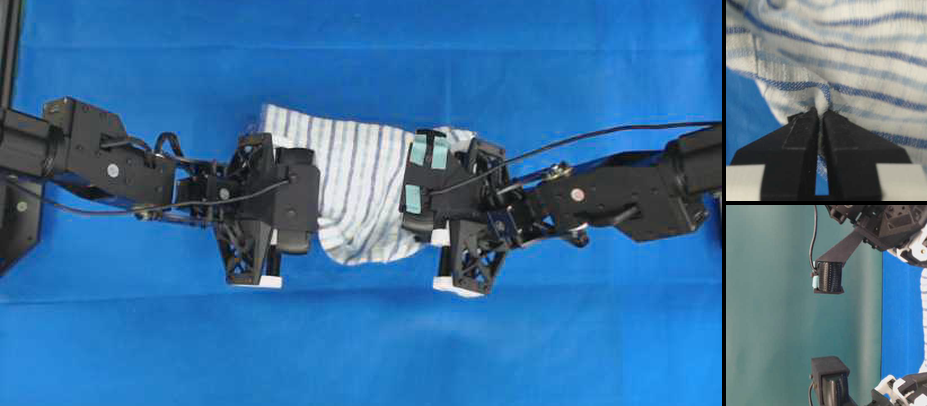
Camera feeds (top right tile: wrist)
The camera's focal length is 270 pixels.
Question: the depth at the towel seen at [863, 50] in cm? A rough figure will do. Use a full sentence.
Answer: In camera coordinates, the towel seen at [863, 50] has a depth of 17 cm.

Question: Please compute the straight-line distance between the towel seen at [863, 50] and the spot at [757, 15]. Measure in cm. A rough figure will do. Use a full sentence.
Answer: The 3D distance between the towel seen at [863, 50] and the spot at [757, 15] comes to 7 cm.

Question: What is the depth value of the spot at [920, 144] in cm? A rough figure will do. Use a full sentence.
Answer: The camera's distance to the spot at [920, 144] comes out to 16 cm.

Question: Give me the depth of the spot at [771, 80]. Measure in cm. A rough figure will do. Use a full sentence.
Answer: The scene depth at the spot at [771, 80] is 16 cm.

